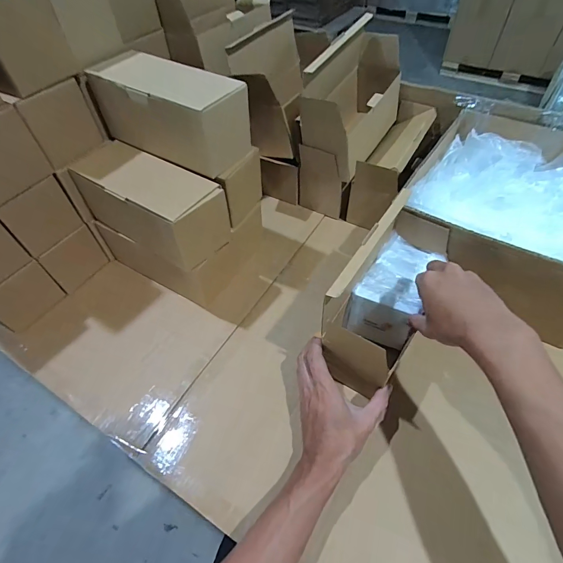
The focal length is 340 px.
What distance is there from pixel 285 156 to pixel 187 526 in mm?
1077

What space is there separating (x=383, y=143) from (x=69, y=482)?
1354 mm

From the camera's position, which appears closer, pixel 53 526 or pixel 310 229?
pixel 310 229

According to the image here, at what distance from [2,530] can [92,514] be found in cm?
25.2

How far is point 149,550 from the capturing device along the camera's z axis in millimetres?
994

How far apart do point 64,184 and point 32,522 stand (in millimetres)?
1108

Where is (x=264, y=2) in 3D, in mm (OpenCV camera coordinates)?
(-36, -579, 706)

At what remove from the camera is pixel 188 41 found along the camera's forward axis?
0.580m

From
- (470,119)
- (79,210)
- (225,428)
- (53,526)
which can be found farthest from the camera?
(53,526)

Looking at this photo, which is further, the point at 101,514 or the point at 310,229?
the point at 101,514

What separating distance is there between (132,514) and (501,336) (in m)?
1.191

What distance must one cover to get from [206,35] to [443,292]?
0.586 metres

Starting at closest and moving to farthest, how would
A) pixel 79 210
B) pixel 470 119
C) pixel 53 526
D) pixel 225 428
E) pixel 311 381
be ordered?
pixel 311 381
pixel 225 428
pixel 79 210
pixel 470 119
pixel 53 526

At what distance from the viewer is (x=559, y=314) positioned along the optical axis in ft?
1.546

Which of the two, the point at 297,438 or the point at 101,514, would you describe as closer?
the point at 297,438

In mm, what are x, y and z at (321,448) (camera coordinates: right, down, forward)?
(45, 189, 386)

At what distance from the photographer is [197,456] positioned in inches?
17.67

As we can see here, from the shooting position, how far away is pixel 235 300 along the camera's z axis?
615 mm

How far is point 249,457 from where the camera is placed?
1.440 feet

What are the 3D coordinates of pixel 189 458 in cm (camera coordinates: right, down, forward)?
(-12.0, 23.2, 44.6)

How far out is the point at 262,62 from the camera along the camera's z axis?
61.5cm

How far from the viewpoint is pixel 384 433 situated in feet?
1.468

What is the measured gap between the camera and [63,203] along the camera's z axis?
0.532m
